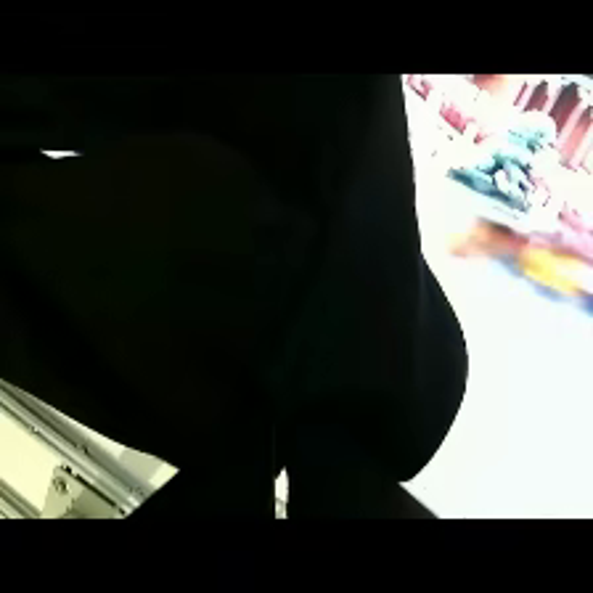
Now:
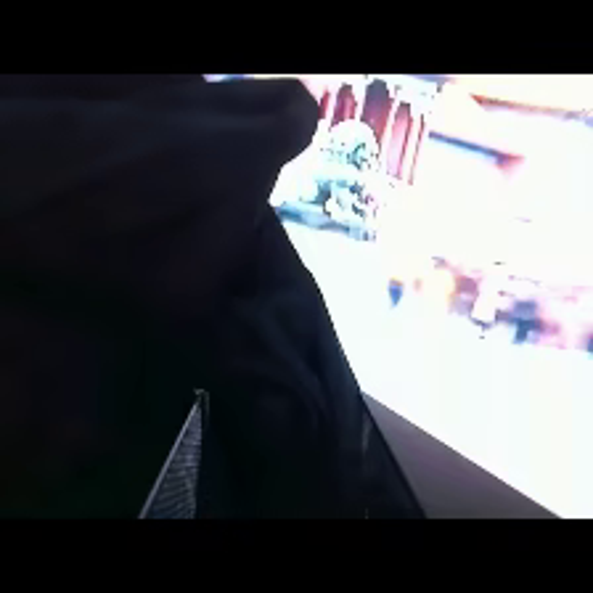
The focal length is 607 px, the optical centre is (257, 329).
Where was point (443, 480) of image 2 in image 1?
on the gripper
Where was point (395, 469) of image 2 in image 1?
on the gripper
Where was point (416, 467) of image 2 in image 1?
on the gripper
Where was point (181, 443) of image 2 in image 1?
on the gripper
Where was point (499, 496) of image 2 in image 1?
on the gripper
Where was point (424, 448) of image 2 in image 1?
on the gripper
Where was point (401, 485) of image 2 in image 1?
on the gripper
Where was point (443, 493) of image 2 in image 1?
on the gripper
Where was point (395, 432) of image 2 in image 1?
on the gripper
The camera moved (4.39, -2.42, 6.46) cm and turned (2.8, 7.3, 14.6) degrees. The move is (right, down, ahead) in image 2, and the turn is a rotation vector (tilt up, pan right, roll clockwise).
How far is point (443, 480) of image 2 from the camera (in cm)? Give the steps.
Match in image 1: it moves with the camera, so can't triangulate
Depth ≈ 11.6 cm
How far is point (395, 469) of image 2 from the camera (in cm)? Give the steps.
Match in image 1: it moves with the camera, so can't triangulate
Depth ≈ 12.9 cm
